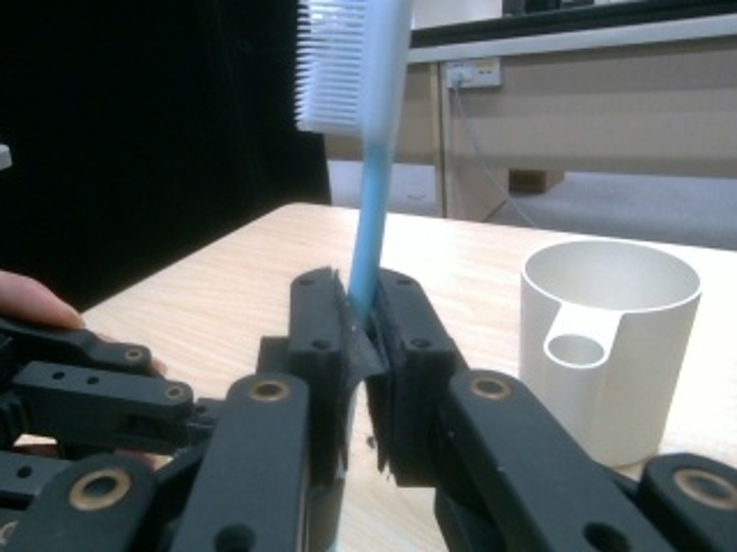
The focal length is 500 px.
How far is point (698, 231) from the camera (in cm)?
157.5
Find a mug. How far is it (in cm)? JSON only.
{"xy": [609, 293], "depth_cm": 26.8}
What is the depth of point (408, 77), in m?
1.54
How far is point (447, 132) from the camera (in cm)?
153.7
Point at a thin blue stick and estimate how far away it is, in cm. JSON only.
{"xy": [376, 178], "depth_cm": 8.7}
